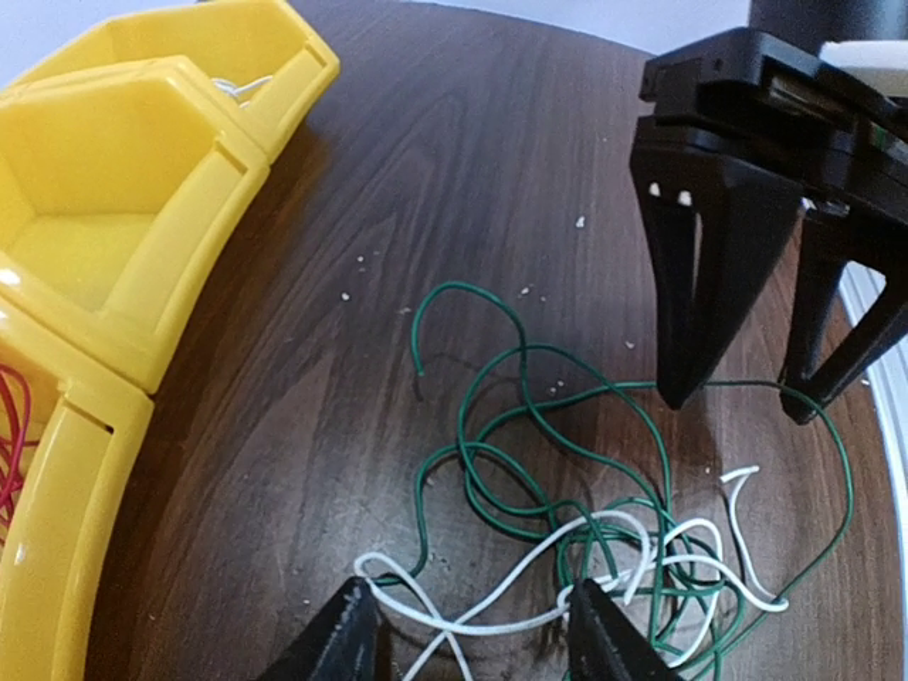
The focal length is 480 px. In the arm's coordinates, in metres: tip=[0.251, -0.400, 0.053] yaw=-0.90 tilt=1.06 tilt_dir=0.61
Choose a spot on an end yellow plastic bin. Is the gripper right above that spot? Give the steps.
End yellow plastic bin: at (241, 41)
Going straight down, the gripper lands at: (458, 617)
Error right in the image ≈ -0.146 m
Error up in the image ≈ 0.284 m
Image right, in the arm's axes = (cos(yaw), sin(yaw)) = (cos(-0.90), sin(-0.90)) = (0.622, -0.783)
Image up, in the arm's axes = (-sin(yaw), cos(yaw)) = (0.783, 0.622)
Move = error right × image right + error up × image up = -0.146 × (0.622, -0.783) + 0.284 × (0.783, 0.622) = (0.132, 0.291) m
Goal = tip + move = (0.251, -0.400) + (0.132, 0.291) = (0.383, -0.109) m
Length of the move = √(0.132² + 0.291²) = 0.320 m
Lined up (within 0.02 m)? 0.320 ≥ 0.02, so no
